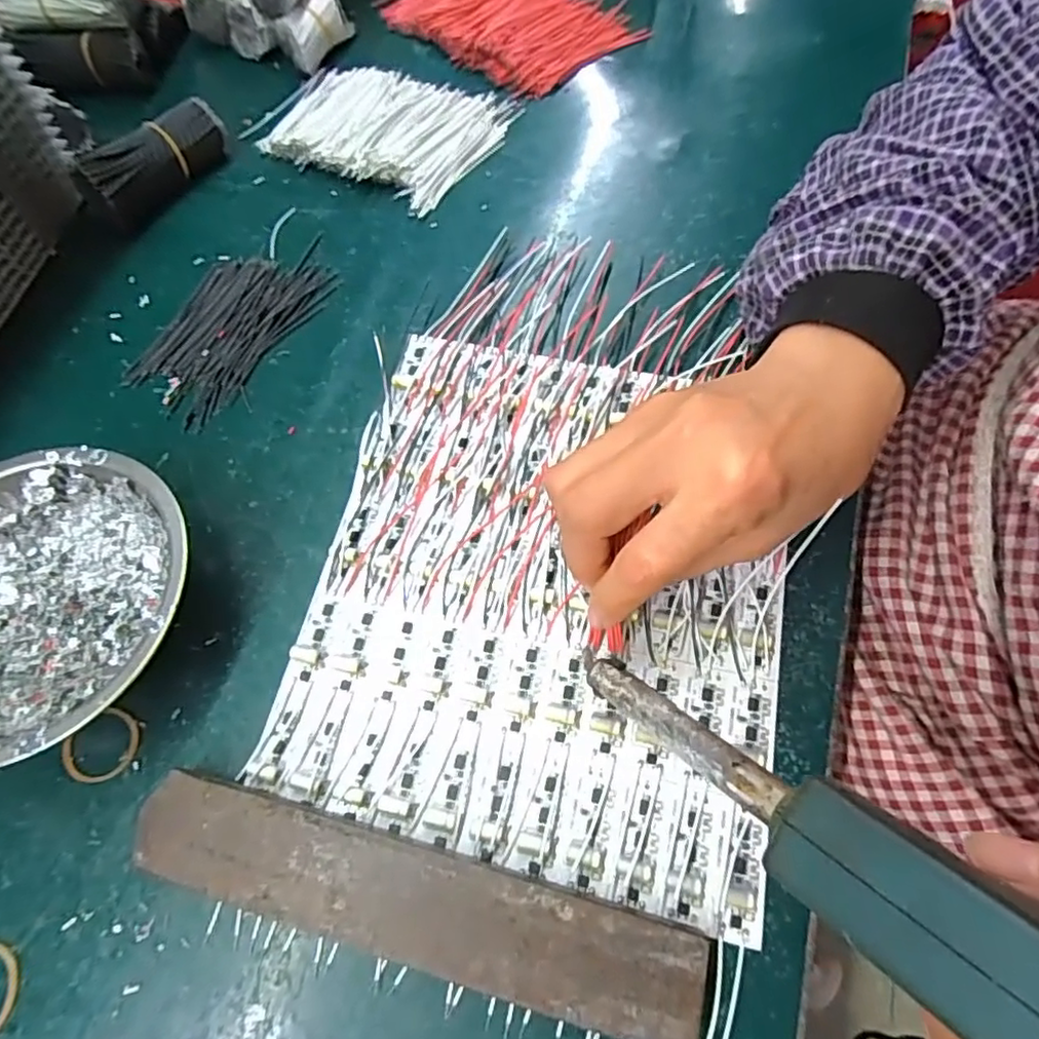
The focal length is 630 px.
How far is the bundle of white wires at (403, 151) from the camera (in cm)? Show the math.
Opposite edges: (256, 144), (519, 107)
True size ~ 16.9 cm
Apparent size = sqrt((519 - 256)**2 + (144 - 107)**2) = 266 px
Depth = focal length * true size / apparent size = 630 * 16.9 / 266 = 40.0 cm
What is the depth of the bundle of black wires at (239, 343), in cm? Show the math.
Opposite edges: (318, 236), (164, 399)
True size ~ 12.2 cm
Apparent size = sqrt((318 - 164)**2 + (399 - 236)**2) = 224 px
Depth = focal length * true size / apparent size = 630 * 12.2 / 224 = 34.3 cm
